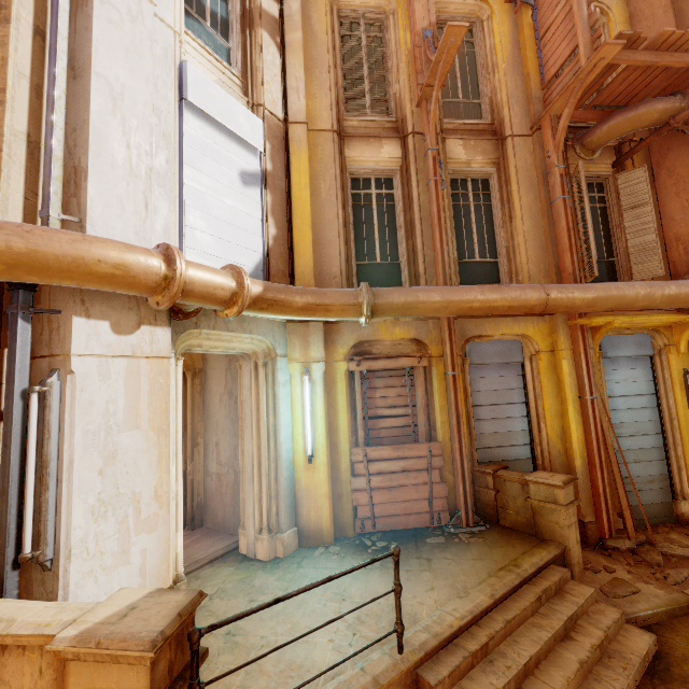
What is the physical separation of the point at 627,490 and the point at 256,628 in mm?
7498

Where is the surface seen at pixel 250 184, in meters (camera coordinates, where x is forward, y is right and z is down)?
(5.94, -1.62, -2.76)

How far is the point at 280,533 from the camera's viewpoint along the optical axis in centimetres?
564

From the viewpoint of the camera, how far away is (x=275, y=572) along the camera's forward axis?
201 inches

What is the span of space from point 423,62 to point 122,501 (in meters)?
8.88

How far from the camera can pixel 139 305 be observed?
3.94 meters

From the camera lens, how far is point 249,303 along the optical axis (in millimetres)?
4656

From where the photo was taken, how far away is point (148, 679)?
2.12 meters

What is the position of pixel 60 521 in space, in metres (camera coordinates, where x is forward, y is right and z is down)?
(3.19, -2.62, 1.64)

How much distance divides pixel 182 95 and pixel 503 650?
8080mm

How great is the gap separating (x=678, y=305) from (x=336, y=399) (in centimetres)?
652

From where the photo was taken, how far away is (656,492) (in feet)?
23.4

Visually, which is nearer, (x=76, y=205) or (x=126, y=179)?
(x=76, y=205)

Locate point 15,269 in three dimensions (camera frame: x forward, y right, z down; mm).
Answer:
(2918, -2786, -634)

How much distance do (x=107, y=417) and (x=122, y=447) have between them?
0.36 metres

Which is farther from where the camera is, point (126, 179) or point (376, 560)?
point (126, 179)

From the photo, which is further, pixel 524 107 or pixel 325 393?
pixel 524 107

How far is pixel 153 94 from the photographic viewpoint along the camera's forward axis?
4.62 meters

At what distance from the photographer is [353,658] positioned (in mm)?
3424

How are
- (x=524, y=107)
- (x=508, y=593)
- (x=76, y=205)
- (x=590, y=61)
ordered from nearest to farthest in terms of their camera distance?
1. (x=76, y=205)
2. (x=508, y=593)
3. (x=590, y=61)
4. (x=524, y=107)

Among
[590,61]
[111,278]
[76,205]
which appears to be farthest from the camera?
[590,61]

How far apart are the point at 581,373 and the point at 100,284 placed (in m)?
7.73

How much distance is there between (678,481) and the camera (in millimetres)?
7105
